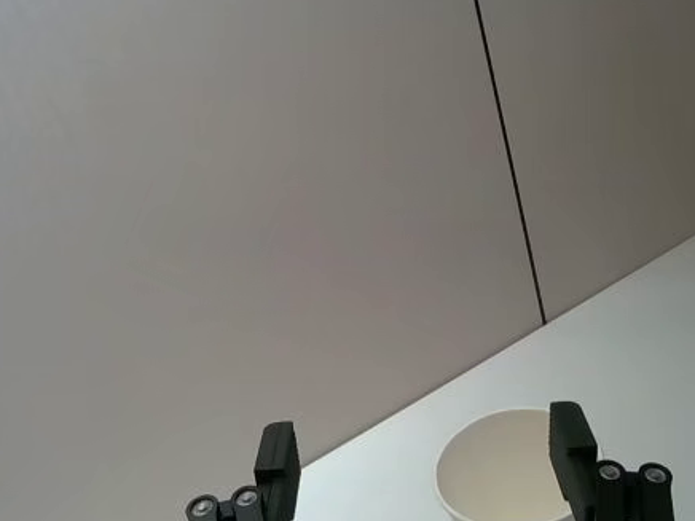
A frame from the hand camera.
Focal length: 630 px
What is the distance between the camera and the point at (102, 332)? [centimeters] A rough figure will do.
The z-distance from the camera to the point at (102, 332) is 45 cm.
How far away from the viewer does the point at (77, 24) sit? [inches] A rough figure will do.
The point at (77, 24) lies at roughly 16 in from the camera.
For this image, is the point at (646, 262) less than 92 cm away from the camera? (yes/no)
yes
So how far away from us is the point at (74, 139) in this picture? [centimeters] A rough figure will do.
From the lens, the point at (74, 139) is about 41 cm away.
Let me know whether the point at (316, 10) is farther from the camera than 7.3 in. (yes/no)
yes
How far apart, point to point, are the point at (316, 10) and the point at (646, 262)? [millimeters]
A string stretched from the point at (316, 10) to the point at (646, 262) would measure 454 mm.
